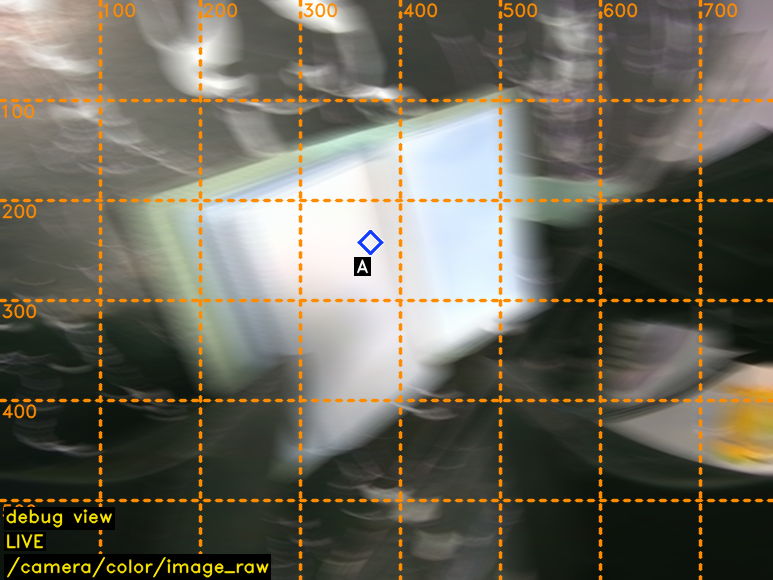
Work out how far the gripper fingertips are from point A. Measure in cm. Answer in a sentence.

It's 5.0 cm.

